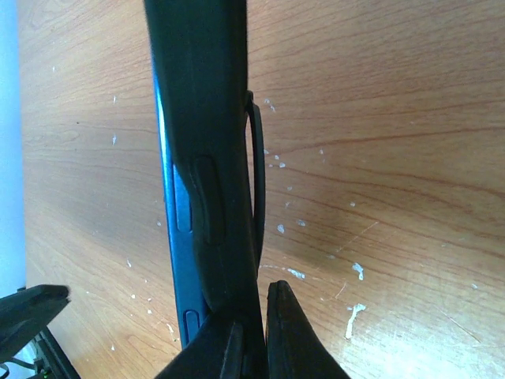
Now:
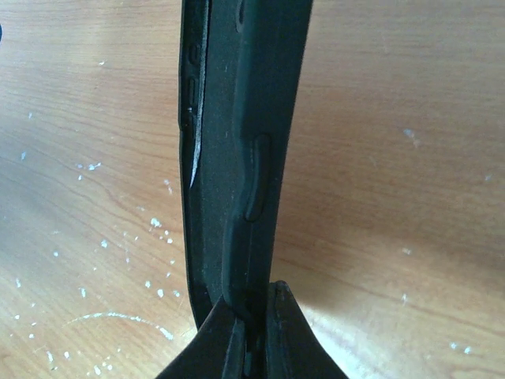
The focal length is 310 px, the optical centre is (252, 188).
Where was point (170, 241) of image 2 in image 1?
[282, 165]
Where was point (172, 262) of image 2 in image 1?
[290, 188]
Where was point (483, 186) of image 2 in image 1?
out of view
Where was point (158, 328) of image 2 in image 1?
[286, 269]
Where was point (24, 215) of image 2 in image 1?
[123, 196]
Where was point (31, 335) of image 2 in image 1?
[149, 311]
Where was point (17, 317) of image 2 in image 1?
[133, 296]
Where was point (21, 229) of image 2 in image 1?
[123, 210]
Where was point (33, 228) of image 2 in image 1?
[134, 205]
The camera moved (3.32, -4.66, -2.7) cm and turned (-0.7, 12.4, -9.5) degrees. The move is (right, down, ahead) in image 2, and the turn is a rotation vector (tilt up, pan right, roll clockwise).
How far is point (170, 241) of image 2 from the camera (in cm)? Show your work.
In image 1: (282, 165)
Lens distortion: small
Corrected for the turn = (282, 165) rotated by (0.7, -12.4, 9.5) degrees = (219, 161)
Parallax in y = 161 − 241 = -80 px
Pixels from centre = 161 − 188 = -27 px
Depth = (focal length × move down − pixels from centre × move ahead) / parallax = (310 × (-4.66) − (-27) × (-2.7)) / (-80) = (-1444.6 − 72.9) / (-80) = -1517.5 / (-80) = 19.0 cm
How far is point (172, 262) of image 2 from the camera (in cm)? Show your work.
In image 1: (290, 188)
Lens distortion: small
Corrected for the turn = (290, 188) rotated by (0.7, -12.4, 9.5) degrees = (223, 185)
Parallax in y = 185 − 262 = -77 px
Pixels from centre = 185 − 188 = -3 px
Depth = (focal length × move down − pixels from centre × move ahead) / parallax = (310 × (-4.66) − (-3) × (-2.7)) / (-77) = (-1444.6 − 8.1) / (-77) = -1452.7 / (-77) = 18.9 cm
